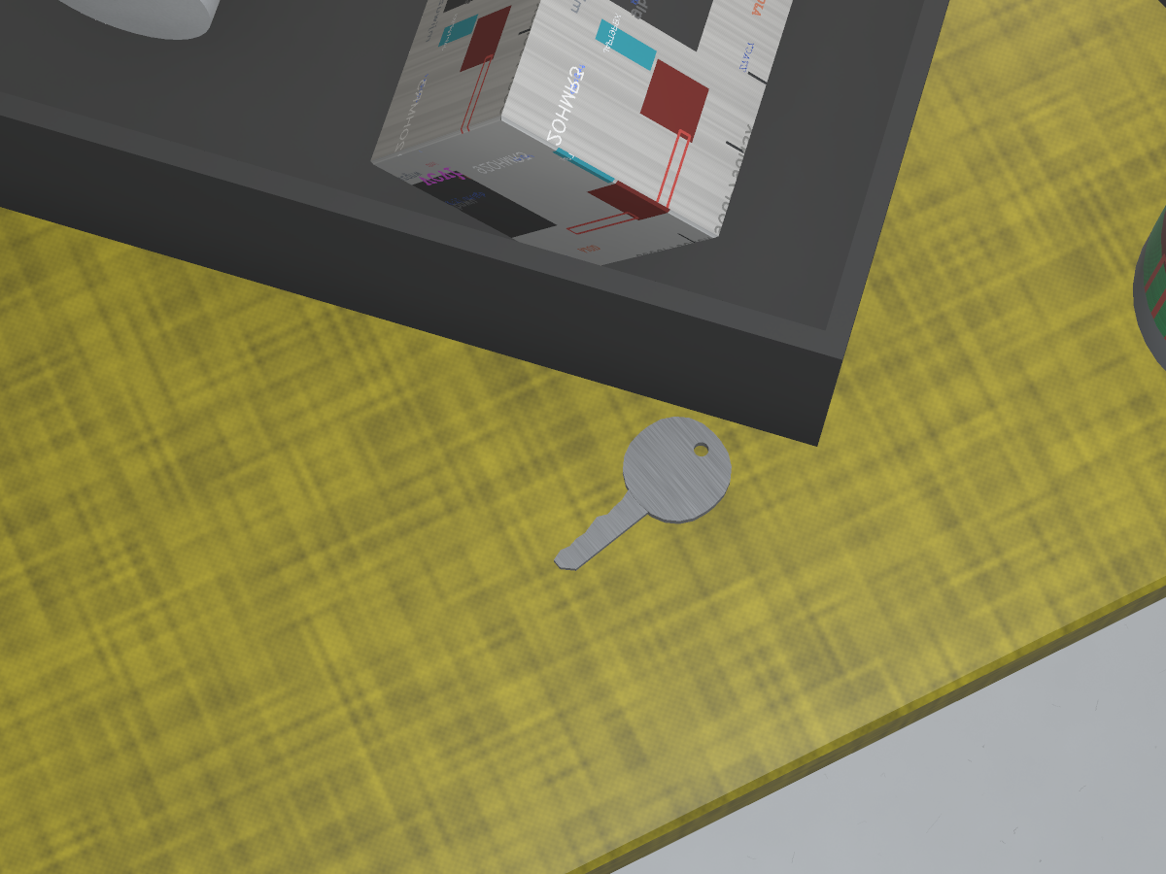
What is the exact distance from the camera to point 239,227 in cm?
70.1

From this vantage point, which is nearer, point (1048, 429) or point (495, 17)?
point (495, 17)

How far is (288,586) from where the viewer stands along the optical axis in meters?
0.717

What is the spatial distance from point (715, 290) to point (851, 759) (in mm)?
705

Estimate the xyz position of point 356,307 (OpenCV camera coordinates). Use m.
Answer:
(-0.062, -0.035, 0.735)

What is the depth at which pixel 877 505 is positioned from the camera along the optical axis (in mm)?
723

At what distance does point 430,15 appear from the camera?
0.714 metres

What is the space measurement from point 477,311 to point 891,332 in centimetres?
11.6

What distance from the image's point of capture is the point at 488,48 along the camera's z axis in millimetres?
674

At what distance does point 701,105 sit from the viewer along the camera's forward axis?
68.3 centimetres

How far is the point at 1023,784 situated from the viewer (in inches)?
55.10

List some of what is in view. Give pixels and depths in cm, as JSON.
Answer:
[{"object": "key", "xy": [659, 485], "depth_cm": 72.1}]

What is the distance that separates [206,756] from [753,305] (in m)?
0.190

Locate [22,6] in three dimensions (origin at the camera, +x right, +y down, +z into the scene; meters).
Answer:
(-0.157, -0.121, 0.762)

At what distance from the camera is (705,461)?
723mm

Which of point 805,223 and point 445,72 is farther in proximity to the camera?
point 805,223

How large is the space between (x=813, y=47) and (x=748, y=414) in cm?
11.2

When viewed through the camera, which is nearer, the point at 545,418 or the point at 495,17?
the point at 495,17
